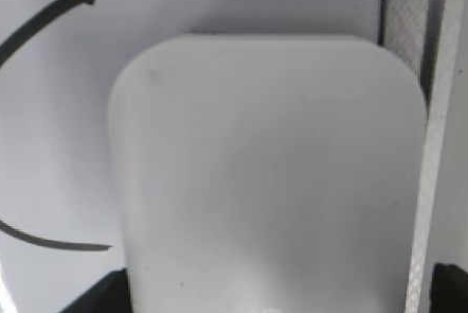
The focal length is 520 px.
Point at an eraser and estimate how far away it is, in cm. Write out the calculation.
Position in the image: (265, 225)
Edges: (126, 251), (409, 251)
Apparent size = 409 - 126 = 283 px
Actual size ≈ 6.0 cm
Depth = focal length · actual size / apparent size = 520 · 6.0 / 283 = 11.0 cm
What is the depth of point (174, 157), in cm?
10.0
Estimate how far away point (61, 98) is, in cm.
12.9
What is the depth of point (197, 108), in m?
0.096
